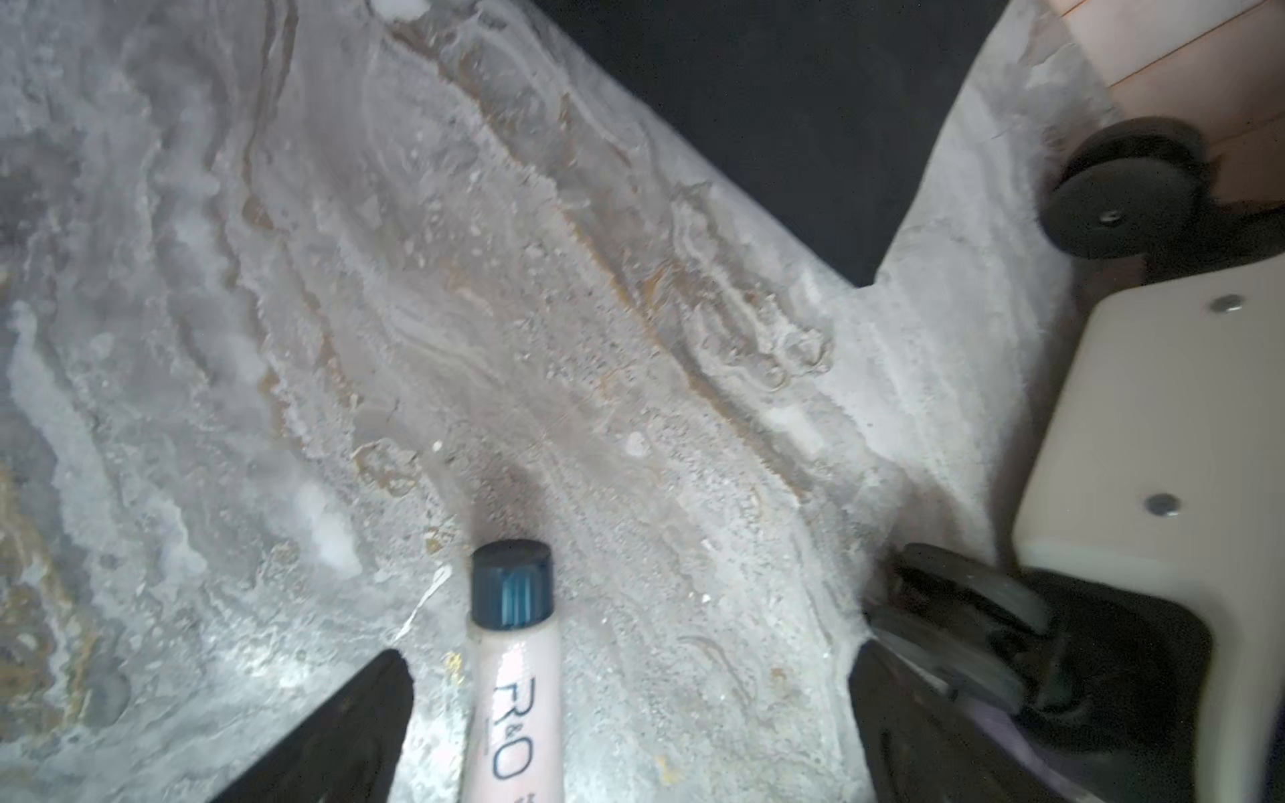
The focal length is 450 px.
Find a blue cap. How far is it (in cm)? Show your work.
Pixel: (510, 564)
Edge pixels: (472, 584), (552, 584)
Size in the image = 552 − 472 = 80 px
Real size ≈ 2.5 cm
Distance = focal length × real size ÷ size in the image = 450 × 2.5 ÷ 80 = 14.1 cm
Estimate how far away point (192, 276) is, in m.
0.143
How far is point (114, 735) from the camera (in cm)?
13.3
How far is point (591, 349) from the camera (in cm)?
18.4
